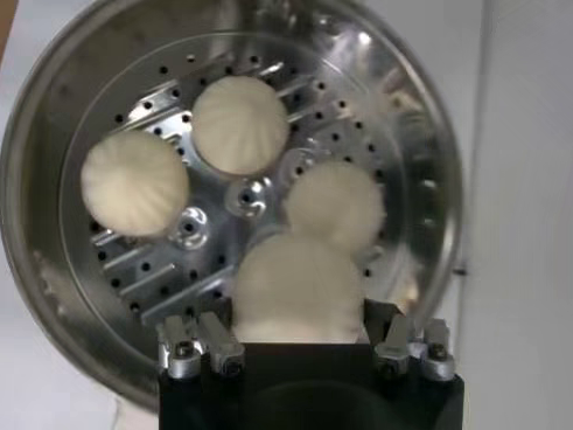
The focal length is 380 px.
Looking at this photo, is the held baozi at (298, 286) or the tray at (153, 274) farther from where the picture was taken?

tray

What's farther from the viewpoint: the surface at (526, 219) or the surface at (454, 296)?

surface at (454, 296)

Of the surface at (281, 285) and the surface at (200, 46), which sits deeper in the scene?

surface at (200, 46)

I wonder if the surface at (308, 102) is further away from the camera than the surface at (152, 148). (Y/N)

Y.

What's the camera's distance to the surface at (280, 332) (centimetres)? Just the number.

21.1

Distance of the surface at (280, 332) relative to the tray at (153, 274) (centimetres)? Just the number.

13.2

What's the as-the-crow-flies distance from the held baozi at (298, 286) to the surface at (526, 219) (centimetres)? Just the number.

33.7

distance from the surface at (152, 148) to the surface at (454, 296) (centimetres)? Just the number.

41.5

